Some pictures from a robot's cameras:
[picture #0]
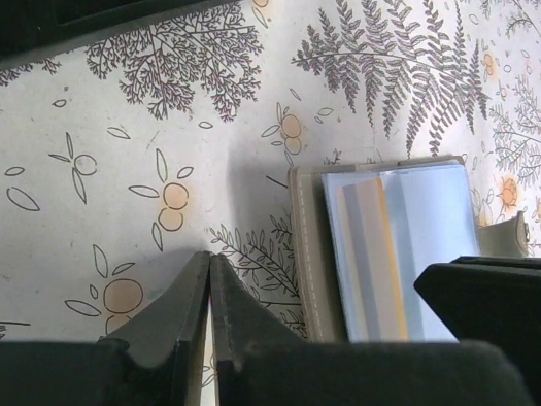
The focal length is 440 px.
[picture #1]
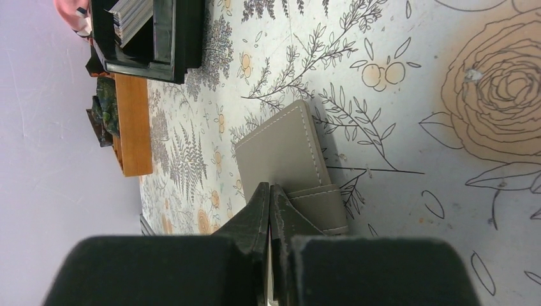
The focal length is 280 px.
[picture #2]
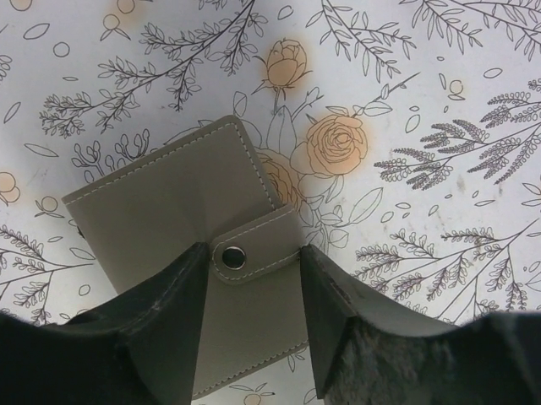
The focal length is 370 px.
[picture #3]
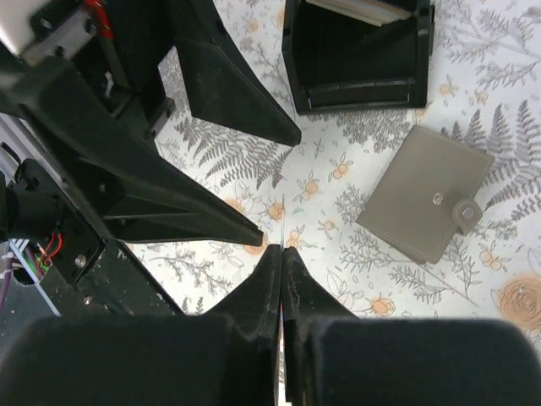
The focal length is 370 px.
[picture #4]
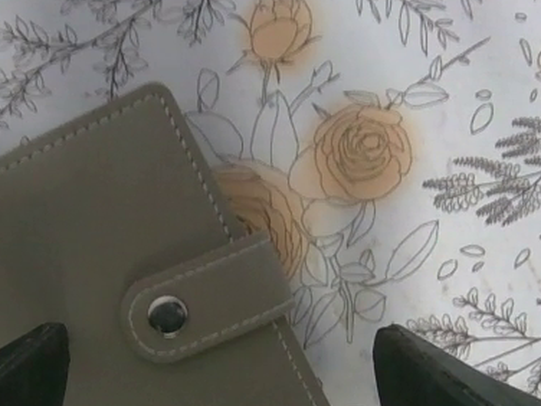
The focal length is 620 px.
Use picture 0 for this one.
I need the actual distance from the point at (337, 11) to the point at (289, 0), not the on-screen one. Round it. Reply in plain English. Roughly 3 cm in a straight line.
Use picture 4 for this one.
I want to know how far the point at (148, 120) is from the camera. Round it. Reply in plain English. Somewhere near 15 cm.
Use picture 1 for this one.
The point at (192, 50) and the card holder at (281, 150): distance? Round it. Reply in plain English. approx 15 cm
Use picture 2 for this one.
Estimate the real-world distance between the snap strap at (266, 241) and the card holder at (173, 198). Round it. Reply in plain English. I get 4 cm.
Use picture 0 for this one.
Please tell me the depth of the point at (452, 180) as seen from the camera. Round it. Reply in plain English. I'd estimate 24 cm.
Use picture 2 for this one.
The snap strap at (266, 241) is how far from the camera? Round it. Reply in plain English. 15 cm from the camera.
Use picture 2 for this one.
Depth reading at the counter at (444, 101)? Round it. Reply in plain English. Approximately 16 cm.
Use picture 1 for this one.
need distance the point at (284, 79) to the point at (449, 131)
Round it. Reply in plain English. Around 9 cm, point to point.
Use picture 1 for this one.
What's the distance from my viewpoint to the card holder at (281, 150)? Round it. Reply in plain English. I'd estimate 15 cm.
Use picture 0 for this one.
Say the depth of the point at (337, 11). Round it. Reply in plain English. I'd say 21 cm.
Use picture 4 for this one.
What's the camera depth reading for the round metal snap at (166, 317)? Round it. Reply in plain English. Close to 15 cm.
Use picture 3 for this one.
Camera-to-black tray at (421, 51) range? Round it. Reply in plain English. It's 28 cm away.
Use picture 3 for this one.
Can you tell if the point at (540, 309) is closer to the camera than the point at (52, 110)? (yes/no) no
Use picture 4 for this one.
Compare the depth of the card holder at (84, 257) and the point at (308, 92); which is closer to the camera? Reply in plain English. I'd say the card holder at (84, 257).
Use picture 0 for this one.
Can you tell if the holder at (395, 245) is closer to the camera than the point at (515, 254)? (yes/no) yes
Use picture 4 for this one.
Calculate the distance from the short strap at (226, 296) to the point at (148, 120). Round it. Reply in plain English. It's about 5 cm.
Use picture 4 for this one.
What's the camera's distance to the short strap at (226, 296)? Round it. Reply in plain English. Looks like 15 cm.
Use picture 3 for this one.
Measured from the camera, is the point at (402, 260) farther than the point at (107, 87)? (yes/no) yes
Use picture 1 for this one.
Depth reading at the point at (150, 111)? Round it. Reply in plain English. 47 cm, roughly.
